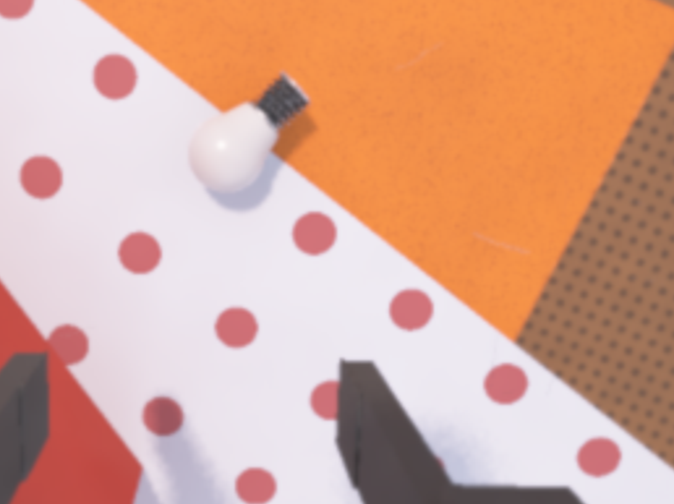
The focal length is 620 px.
**Question:** What's the z-distance of the bulb at [244, 137] from the camera?
**Answer:** The camera is 0.177 m from the bulb at [244, 137].

**Question:** Camera distance of the point at [325, 168]?
**Answer:** Roughly 0.206 m.

**Question:** Between the point at [651, 110] and the point at [395, 220], which is at greater depth?
**Answer:** The point at [651, 110] is deeper.

**Question:** Which one is closer to the lens, the point at [638, 121] or the point at [16, 100], in this image?
**Answer:** It looks like the point at [16, 100] is nearer.

